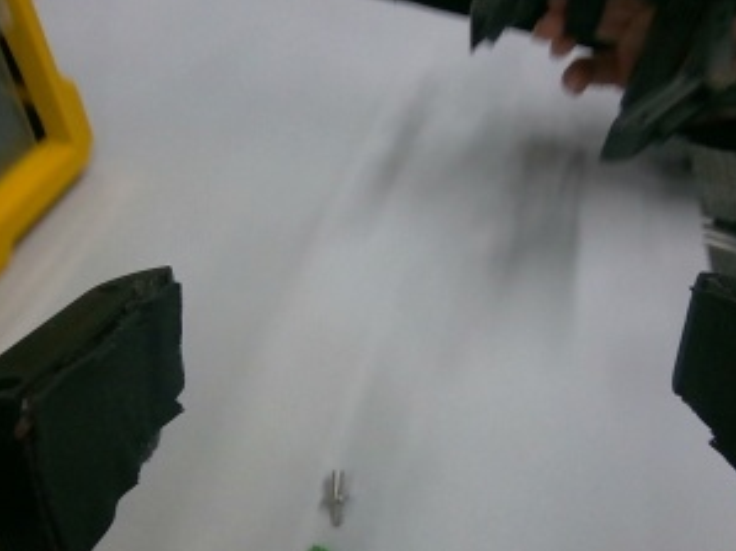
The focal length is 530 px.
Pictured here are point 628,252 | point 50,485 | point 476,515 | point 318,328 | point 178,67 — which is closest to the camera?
point 50,485

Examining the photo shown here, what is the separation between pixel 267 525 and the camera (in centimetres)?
19.3

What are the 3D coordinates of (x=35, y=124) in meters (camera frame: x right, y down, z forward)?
(-0.161, -0.074, 0.259)

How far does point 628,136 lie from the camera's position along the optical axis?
0.20 meters

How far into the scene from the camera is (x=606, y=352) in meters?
0.26

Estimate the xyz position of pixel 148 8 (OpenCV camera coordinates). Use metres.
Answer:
(-0.168, -0.205, 0.407)

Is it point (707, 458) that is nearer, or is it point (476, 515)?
point (476, 515)

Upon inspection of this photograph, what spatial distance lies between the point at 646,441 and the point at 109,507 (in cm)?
23.0

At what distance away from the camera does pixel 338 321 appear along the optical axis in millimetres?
253

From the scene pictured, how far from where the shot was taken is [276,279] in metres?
0.26

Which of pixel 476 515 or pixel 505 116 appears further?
pixel 505 116

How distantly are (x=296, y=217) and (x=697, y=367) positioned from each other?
0.756 ft

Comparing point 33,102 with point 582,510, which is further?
point 33,102

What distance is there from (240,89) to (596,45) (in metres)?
0.22

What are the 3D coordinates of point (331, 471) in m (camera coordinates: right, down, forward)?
(-0.014, 0.077, 0.209)

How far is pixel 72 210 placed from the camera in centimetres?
27.4

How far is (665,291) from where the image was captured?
291 millimetres

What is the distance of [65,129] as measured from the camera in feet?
0.85

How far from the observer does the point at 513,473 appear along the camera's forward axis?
217 mm

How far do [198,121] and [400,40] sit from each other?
18.5cm

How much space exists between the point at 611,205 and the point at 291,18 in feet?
0.93

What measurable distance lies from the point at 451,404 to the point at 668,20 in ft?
0.65

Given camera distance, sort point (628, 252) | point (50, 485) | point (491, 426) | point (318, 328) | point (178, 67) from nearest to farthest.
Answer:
1. point (50, 485)
2. point (491, 426)
3. point (318, 328)
4. point (628, 252)
5. point (178, 67)
